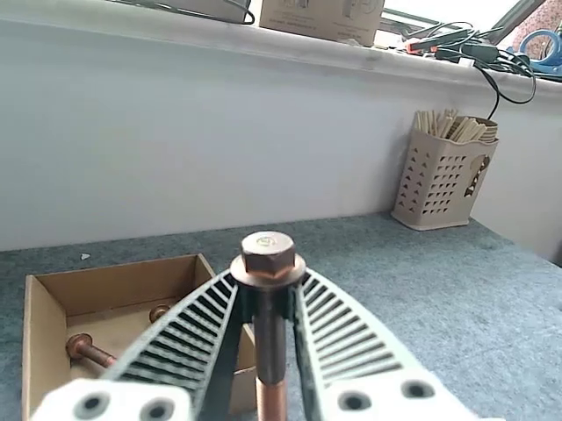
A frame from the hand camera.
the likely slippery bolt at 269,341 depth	12.6 cm
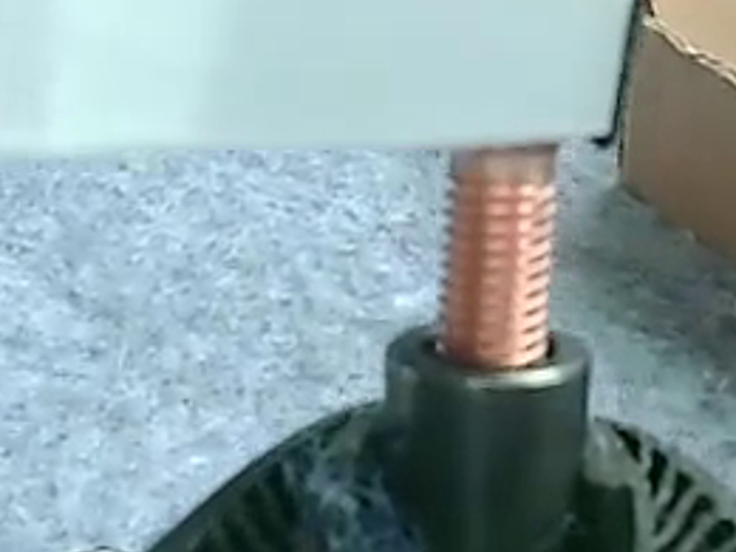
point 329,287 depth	26.7 cm
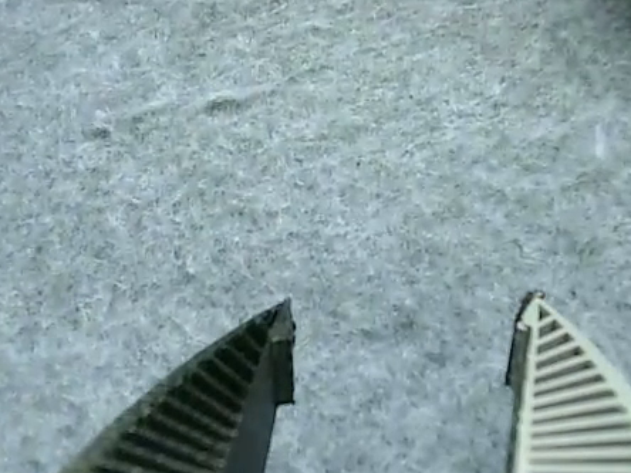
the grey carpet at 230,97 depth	17.1 cm
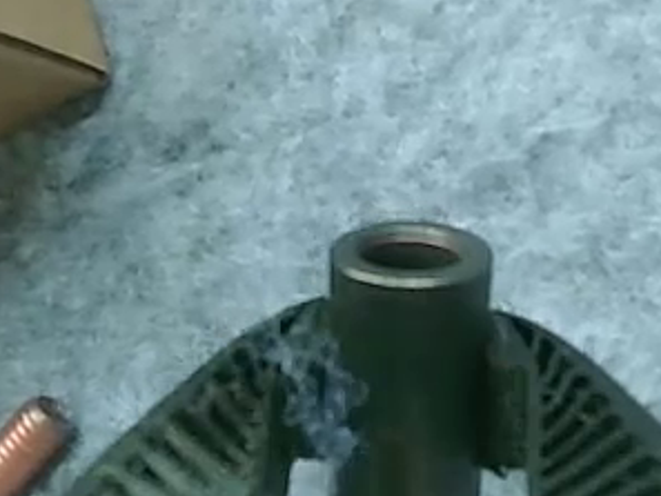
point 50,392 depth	18.2 cm
